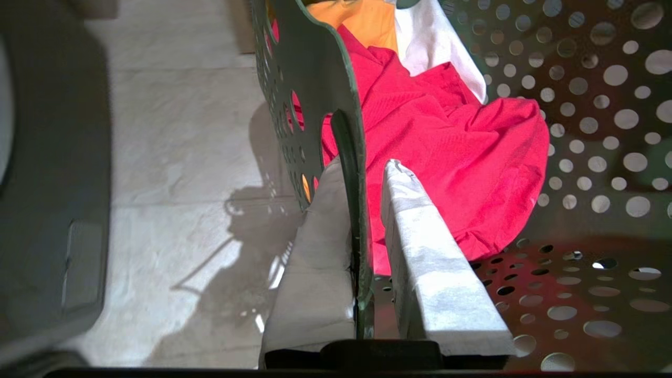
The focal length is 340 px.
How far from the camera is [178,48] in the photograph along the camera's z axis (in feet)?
1.85

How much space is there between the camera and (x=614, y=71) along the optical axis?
0.825 ft

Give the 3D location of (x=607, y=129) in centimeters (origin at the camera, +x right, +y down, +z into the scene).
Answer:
(21.2, -4.7, 26.5)

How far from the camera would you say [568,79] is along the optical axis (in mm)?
282

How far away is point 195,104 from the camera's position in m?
0.59

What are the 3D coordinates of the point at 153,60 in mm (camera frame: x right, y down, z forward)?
(-301, -215, 561)

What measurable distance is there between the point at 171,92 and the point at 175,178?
153mm

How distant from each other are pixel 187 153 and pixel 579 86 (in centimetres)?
54.0

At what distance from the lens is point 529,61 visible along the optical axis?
0.31 m

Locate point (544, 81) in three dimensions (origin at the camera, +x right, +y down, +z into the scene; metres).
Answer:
(0.186, -0.097, 0.304)

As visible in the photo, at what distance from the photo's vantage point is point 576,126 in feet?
0.94

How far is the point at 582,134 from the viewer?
283 millimetres

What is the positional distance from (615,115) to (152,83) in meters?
0.62

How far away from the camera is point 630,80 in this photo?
0.25 meters

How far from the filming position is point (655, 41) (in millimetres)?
234
